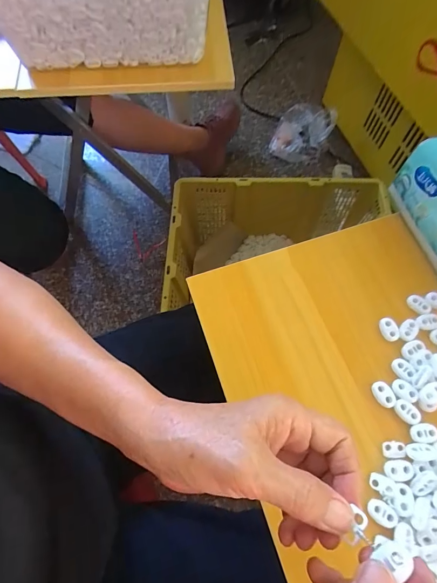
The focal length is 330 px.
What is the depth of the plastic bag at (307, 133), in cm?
106.9
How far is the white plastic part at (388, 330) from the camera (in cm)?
31.1
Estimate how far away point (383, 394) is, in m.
0.288
